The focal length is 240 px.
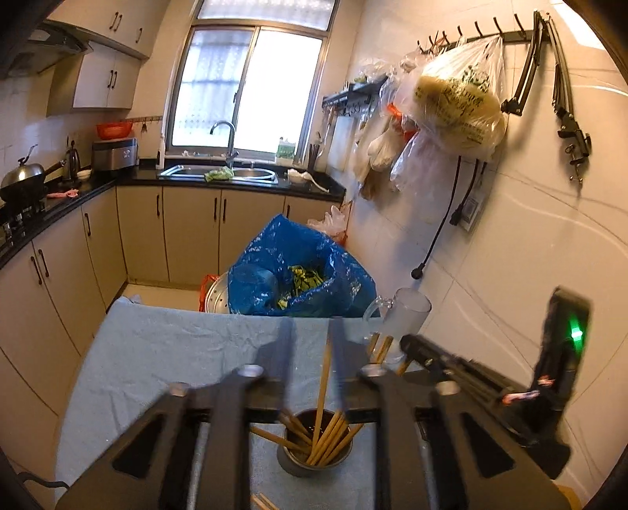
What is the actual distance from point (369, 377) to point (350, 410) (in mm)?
14

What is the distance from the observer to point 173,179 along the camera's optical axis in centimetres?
114.0

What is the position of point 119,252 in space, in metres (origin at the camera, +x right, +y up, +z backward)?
(-1.275, 0.063, -1.223)

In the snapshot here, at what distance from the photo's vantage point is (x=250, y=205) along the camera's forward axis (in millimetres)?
1304

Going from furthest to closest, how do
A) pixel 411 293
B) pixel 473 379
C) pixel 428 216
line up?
pixel 428 216
pixel 411 293
pixel 473 379

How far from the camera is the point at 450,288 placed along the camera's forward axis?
56.3 centimetres

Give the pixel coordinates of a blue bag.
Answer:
[298, 275]

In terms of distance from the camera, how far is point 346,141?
1331mm

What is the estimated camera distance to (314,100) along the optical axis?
152.9cm

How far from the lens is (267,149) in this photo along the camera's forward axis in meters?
1.739

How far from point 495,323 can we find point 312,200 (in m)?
1.144

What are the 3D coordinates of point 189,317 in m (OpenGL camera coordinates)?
(-0.260, -0.118, -0.453)

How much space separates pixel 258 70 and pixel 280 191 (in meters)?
1.115

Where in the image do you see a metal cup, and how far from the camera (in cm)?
(314, 450), 21.8 cm

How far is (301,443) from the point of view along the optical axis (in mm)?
227

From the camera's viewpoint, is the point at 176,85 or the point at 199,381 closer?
the point at 199,381

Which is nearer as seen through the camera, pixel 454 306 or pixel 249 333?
pixel 249 333

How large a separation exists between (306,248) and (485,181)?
1.883 feet

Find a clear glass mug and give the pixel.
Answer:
(404, 314)

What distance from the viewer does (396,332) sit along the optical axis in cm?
43.7
